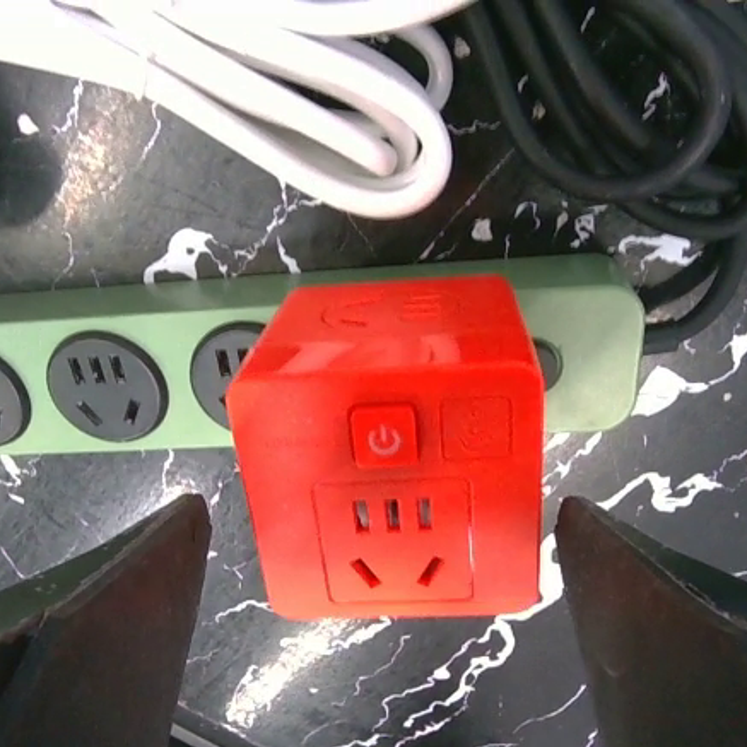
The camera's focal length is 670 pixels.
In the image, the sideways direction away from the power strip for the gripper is left.
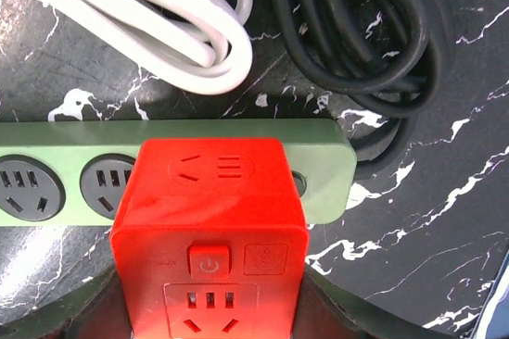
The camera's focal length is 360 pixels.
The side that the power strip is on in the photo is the left.
